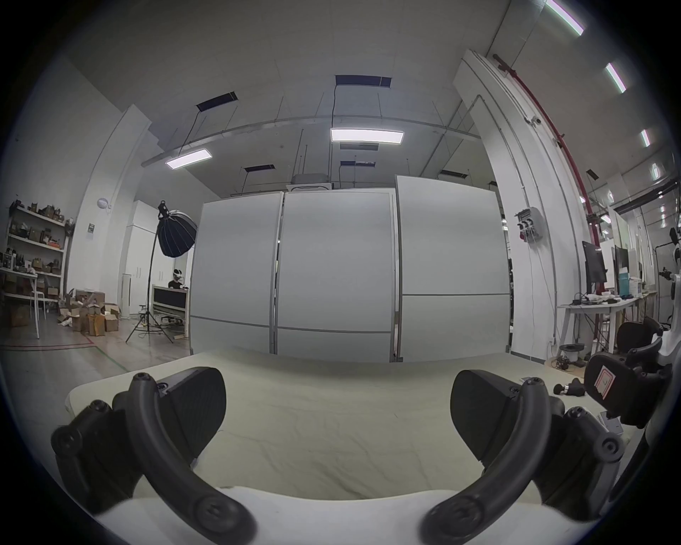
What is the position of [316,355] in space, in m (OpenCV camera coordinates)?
(-0.197, 0.672, 1.555)

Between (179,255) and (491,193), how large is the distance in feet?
14.763

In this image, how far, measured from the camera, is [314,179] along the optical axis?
14.358 ft

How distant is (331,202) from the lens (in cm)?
172.3

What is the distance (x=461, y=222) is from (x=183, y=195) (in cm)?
892.6

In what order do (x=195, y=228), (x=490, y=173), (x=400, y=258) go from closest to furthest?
(x=400, y=258), (x=195, y=228), (x=490, y=173)

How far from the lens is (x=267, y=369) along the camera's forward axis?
92.5 centimetres

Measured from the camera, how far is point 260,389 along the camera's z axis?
68.9 centimetres

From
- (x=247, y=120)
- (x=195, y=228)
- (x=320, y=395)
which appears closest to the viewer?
(x=320, y=395)

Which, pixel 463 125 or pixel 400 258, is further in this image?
pixel 463 125

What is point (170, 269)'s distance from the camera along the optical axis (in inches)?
206.85

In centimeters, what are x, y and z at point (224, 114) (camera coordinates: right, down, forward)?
(-299.8, -411.4, 355.9)

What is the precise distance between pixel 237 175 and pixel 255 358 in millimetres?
8048

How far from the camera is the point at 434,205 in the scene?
1.669m

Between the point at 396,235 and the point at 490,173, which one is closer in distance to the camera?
the point at 396,235

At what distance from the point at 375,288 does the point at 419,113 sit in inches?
191.25

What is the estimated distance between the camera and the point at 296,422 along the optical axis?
1.634 ft

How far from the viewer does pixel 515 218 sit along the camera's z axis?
1.996 metres

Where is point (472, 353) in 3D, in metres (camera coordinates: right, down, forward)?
(1.182, 0.717, 1.475)

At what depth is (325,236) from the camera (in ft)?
5.516

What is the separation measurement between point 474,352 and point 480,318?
0.318 metres

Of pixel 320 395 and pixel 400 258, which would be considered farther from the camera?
pixel 400 258

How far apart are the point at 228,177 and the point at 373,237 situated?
7.957 meters
